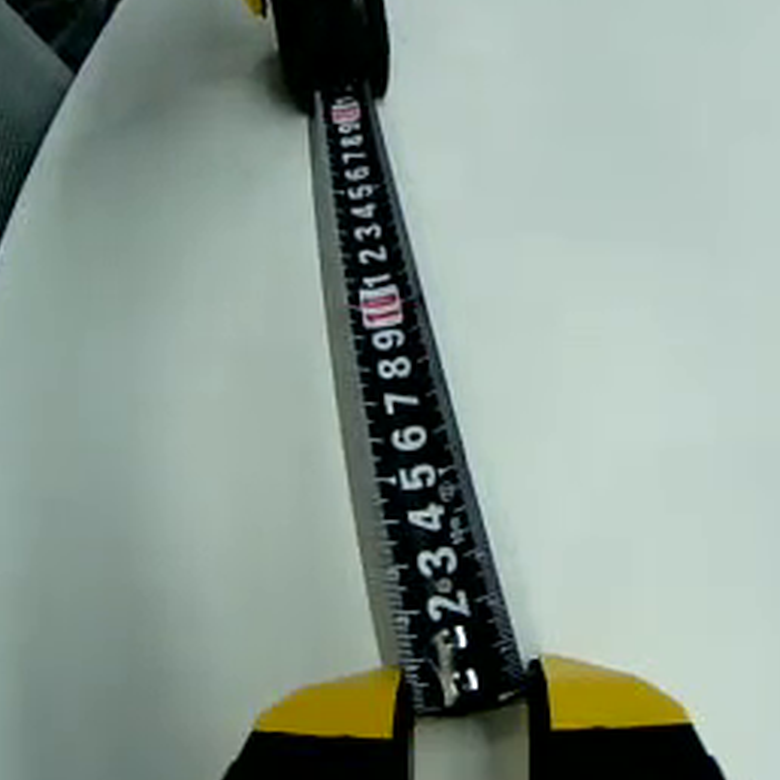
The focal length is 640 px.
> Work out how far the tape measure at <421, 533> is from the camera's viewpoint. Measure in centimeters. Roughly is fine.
It's 13 cm away.
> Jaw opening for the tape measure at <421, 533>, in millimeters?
I'd say 25 mm.
